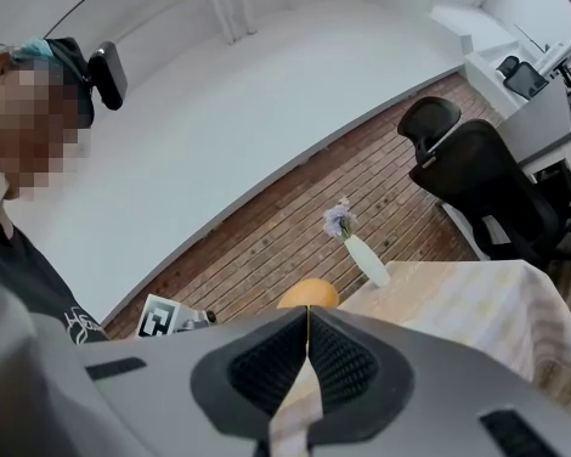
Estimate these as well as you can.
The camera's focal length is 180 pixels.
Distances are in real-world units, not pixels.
How long would a straight line from the point at (243, 79) to the point at (188, 118) be?
approximately 46.7 cm
Looking at this photo, is the point at (188, 118) or the point at (327, 300) farther from where the picture was taken?
the point at (188, 118)
distance from camera to the point at (243, 79)?
approximately 106.3 cm
Give me the range from the camera to the point at (226, 196).
approximately 92.6 cm
what is distance of the point at (154, 191) to the camera
approximately 99.5 cm
what depth is the point at (286, 113) at
approximately 96.9 cm
From this vantage point, how far off is the point at (227, 167)?
approximately 95.3 cm
